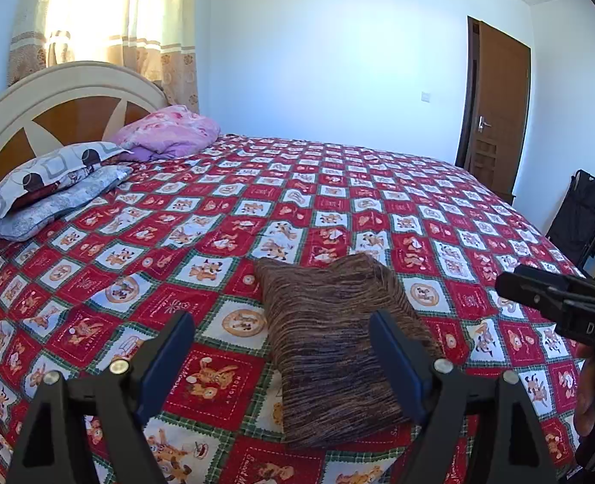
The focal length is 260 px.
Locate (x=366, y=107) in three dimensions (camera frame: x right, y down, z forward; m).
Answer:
(0.640, -1.214, 2.097)

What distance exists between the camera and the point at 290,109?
2.182m

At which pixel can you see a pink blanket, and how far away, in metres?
(171, 134), 1.036 metres

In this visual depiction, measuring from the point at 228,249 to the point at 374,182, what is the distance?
23.30 inches

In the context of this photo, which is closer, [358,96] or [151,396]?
[151,396]

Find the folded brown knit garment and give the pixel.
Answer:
(330, 336)

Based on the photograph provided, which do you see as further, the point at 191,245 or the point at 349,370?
the point at 191,245

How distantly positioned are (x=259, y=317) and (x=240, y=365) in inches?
3.03

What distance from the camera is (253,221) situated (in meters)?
0.553

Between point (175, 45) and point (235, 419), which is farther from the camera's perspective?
point (175, 45)

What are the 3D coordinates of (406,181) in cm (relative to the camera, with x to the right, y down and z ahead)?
(40.9, -22.3, 90.5)

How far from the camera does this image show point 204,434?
180mm

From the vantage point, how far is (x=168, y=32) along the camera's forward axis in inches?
47.42

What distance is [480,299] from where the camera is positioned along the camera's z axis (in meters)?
0.367

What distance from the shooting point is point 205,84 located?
2.048 m

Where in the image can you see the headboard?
[30,95]

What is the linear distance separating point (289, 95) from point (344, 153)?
1267 millimetres

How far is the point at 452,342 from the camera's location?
294 mm

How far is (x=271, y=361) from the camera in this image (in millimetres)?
267

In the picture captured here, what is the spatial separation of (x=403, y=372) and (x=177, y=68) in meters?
2.061

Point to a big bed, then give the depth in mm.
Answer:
[210, 224], 526 mm
